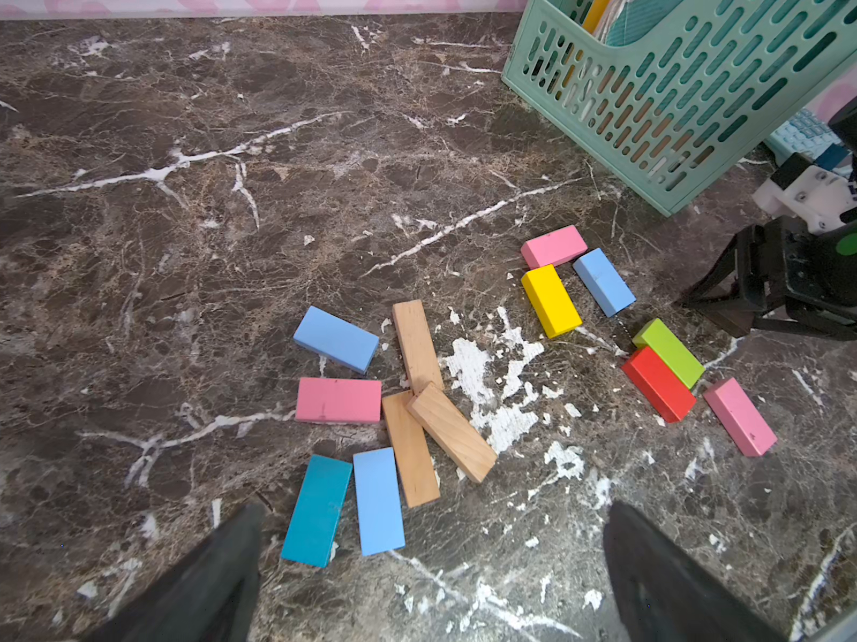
the red brick located at column 656, row 384 depth (cm): 32
the pink brick located at column 552, row 245 camera range (cm): 35
true width of the light blue brick located at column 378, row 499 (cm): 3
est. distance the yellow brick located at column 550, row 300 to the teal brick located at column 317, row 507 (cm): 24
